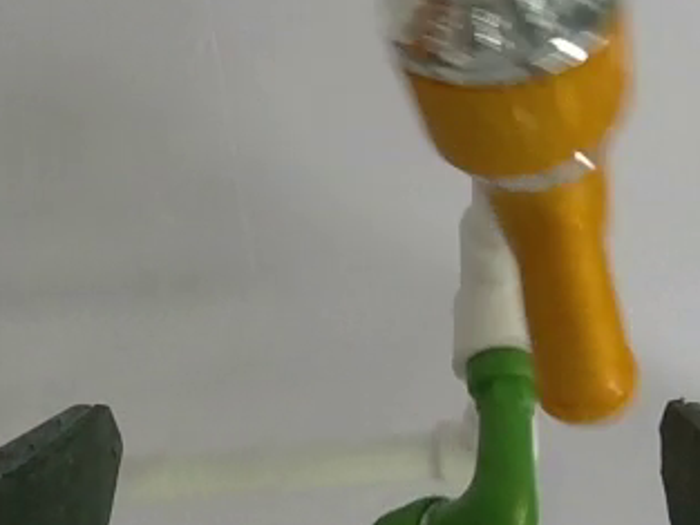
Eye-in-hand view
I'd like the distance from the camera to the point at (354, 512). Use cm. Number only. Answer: 74.0
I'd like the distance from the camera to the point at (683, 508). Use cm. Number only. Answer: 13.3
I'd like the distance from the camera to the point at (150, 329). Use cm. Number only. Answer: 68.1
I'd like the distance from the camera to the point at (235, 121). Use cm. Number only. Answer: 62.3
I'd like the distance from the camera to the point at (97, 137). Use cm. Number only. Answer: 62.7
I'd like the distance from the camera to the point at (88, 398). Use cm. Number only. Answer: 70.2
